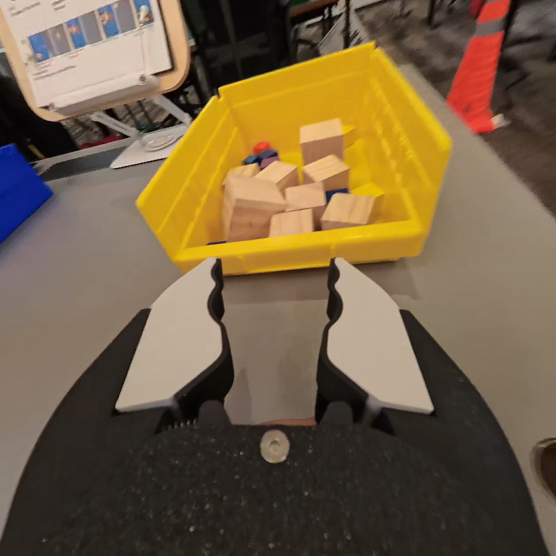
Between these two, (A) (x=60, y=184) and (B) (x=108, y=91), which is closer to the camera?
(B) (x=108, y=91)

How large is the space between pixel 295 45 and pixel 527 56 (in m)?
2.013

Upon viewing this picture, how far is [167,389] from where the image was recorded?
6.3 centimetres

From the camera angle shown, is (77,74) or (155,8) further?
(77,74)

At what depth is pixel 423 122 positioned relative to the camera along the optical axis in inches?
6.37

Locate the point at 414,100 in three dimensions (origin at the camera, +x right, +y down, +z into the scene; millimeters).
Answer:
(102, -132, 181)

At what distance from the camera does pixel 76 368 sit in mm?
230

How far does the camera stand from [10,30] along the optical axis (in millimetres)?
418

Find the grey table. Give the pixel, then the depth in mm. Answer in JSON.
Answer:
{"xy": [82, 286], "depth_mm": 308}

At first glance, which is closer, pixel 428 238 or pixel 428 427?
pixel 428 427

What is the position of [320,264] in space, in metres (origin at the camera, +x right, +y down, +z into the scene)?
(0.036, -0.011, 0.206)

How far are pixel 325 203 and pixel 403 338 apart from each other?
17.5 cm

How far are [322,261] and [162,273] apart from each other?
0.632 feet

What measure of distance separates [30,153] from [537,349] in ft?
6.247

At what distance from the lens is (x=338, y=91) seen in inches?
13.32

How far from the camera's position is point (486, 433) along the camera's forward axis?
5.5cm

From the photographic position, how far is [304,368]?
0.594ft

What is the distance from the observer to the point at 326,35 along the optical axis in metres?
1.762

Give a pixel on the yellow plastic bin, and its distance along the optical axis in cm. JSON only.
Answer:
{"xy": [302, 248], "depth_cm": 19.2}
